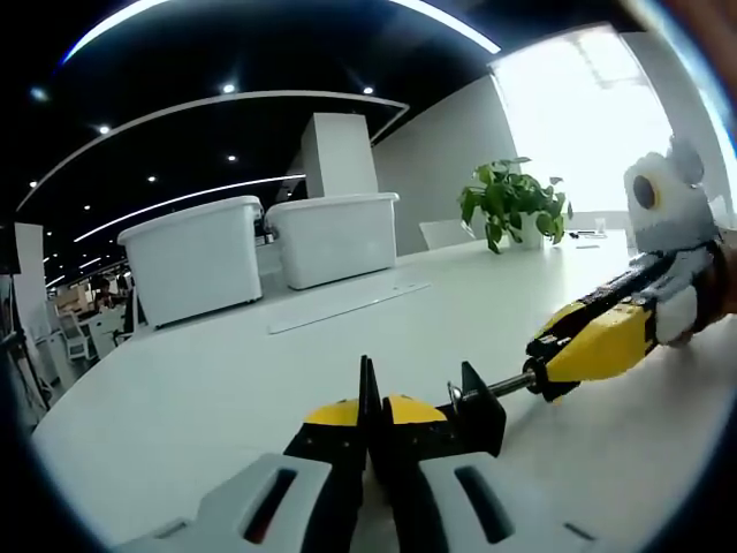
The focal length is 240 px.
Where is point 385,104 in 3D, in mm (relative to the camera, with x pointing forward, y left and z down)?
(2754, -136, -2501)

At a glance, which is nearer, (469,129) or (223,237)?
(223,237)

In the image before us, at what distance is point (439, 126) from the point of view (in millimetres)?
2739

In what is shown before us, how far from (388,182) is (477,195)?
366.6 cm

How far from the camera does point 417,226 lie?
12.081ft

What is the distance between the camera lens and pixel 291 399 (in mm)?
165

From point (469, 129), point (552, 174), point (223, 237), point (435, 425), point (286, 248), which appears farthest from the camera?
point (469, 129)

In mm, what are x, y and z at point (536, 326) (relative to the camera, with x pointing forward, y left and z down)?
(201, -161, 46)

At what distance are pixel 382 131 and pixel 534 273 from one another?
4.19 m

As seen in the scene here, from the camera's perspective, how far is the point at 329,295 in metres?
0.53

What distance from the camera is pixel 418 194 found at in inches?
136.62

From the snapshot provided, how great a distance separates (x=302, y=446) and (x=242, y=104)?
348.0 cm

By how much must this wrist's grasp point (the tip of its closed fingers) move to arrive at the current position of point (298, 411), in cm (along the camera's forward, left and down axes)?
(2.4, 5.2, 4.3)

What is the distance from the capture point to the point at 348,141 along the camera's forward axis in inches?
108.20

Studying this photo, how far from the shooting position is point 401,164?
3.65m

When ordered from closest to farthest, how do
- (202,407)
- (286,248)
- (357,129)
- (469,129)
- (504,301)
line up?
(202,407) < (504,301) < (286,248) < (469,129) < (357,129)

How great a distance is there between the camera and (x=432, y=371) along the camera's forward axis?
176mm

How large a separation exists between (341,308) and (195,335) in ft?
0.99

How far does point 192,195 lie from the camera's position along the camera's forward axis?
3742mm

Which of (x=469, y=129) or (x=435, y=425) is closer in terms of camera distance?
(x=435, y=425)

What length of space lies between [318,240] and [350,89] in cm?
294.5

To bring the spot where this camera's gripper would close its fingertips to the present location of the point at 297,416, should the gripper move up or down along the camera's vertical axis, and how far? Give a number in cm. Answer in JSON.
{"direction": "down", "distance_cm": 4.4}

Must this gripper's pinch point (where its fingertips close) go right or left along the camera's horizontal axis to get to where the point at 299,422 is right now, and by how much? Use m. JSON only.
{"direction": "left", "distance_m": 0.048}

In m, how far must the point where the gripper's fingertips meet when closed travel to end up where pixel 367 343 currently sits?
0.13

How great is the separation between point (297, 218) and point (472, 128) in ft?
8.96

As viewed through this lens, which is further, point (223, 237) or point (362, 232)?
point (362, 232)

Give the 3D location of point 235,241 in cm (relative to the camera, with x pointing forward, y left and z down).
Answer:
(53.0, 35.2, -10.0)
